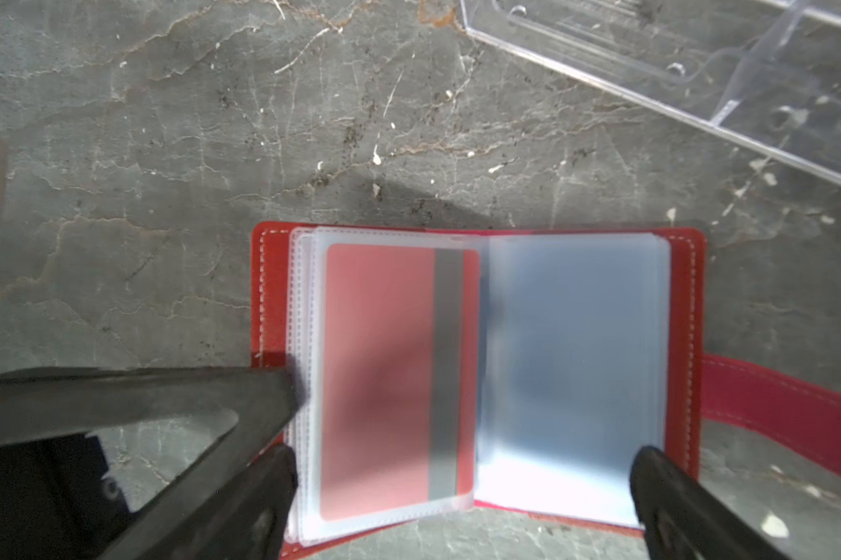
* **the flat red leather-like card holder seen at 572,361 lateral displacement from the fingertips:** right: 3.8 cm
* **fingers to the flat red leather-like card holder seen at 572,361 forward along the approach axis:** 3.1 cm
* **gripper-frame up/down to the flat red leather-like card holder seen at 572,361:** up: 0.5 cm
